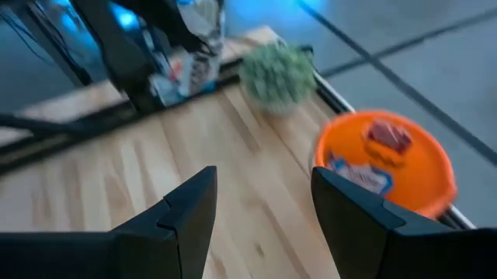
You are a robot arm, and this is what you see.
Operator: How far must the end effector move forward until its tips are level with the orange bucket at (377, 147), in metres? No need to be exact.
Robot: 0.29 metres
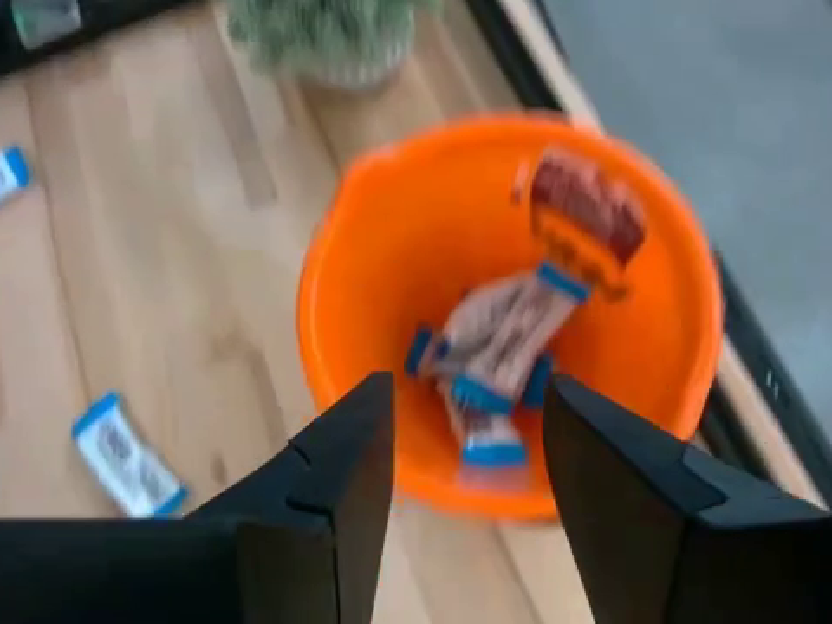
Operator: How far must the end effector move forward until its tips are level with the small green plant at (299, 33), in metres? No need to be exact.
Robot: 0.28 metres
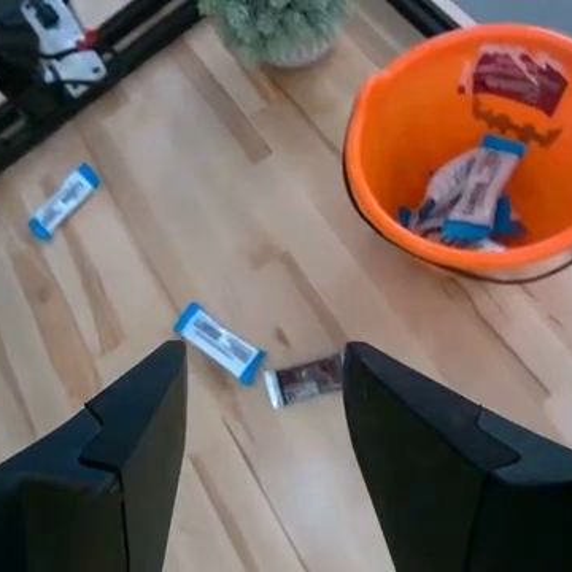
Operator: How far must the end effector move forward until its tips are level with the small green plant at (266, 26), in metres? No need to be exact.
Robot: 0.41 metres
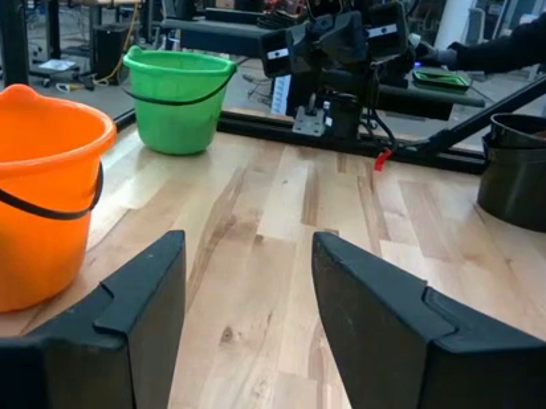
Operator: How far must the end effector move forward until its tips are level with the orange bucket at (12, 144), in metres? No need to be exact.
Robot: 0.27 metres
